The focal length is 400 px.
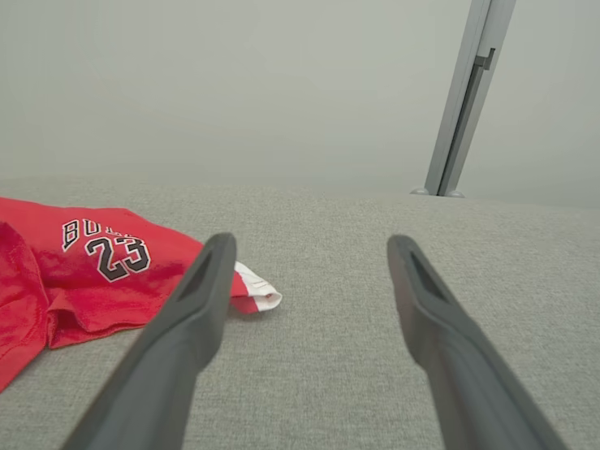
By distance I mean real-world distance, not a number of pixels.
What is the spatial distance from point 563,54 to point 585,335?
56.4cm

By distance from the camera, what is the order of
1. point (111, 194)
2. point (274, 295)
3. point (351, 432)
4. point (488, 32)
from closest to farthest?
point (351, 432) < point (274, 295) < point (111, 194) < point (488, 32)

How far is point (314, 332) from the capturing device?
25.0 centimetres

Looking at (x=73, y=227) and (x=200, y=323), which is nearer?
(x=200, y=323)

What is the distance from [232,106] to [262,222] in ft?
1.29

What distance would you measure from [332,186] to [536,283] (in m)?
0.49

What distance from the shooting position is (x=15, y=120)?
72.4 cm

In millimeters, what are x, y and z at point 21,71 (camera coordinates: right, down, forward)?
(-469, -260, 679)

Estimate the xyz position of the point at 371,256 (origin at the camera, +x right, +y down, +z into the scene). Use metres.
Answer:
(0.059, 0.026, 0.324)

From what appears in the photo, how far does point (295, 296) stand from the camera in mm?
277

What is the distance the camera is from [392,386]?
8.66 inches

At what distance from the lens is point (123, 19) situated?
24.84 inches

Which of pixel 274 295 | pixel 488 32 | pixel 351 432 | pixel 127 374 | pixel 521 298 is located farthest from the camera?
pixel 488 32

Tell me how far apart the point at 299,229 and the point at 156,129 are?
477 millimetres

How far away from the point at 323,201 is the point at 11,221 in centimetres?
26.3

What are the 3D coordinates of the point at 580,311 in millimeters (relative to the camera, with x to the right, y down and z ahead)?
(205, 64, 277)

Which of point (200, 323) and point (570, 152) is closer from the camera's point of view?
point (200, 323)

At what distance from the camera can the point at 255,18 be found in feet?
2.04

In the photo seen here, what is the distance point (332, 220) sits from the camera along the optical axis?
37.7cm

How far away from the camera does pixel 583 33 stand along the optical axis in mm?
602

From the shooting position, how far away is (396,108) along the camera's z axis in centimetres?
68.3

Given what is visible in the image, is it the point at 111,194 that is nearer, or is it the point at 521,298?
the point at 521,298

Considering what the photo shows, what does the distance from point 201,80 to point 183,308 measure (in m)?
0.66
